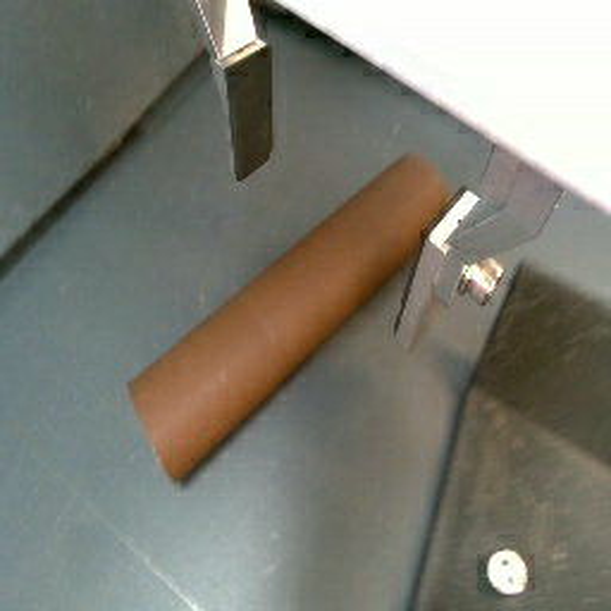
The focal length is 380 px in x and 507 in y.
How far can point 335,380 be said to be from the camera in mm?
157

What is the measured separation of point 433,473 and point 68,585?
132 millimetres

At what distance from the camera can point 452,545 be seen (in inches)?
4.90

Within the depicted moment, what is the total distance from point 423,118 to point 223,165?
12.4 centimetres

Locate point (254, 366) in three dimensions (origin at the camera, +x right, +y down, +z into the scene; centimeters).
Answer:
(-1.6, 1.6, 13.8)

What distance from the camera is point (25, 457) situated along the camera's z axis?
144mm

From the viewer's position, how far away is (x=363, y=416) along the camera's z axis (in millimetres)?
150

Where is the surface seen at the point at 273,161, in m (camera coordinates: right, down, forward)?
(-0.014, -0.063, 0.213)

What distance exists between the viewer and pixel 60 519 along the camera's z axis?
5.30 inches

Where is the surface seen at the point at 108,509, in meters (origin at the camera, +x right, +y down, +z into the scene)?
(-0.070, 0.056, 0.136)

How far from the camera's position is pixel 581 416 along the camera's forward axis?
0.14 meters

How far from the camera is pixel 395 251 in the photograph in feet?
0.54

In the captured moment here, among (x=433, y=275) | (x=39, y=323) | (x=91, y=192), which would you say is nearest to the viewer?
(x=433, y=275)

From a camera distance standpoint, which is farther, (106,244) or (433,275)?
(106,244)

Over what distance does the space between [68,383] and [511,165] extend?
0.17m

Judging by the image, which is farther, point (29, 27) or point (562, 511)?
point (29, 27)

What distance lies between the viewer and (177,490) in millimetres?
139

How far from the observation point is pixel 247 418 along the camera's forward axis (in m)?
0.15

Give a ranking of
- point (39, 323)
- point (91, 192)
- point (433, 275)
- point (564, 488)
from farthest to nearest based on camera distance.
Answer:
point (91, 192)
point (39, 323)
point (564, 488)
point (433, 275)

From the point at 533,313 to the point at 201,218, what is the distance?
0.15 metres

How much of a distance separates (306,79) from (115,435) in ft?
0.65
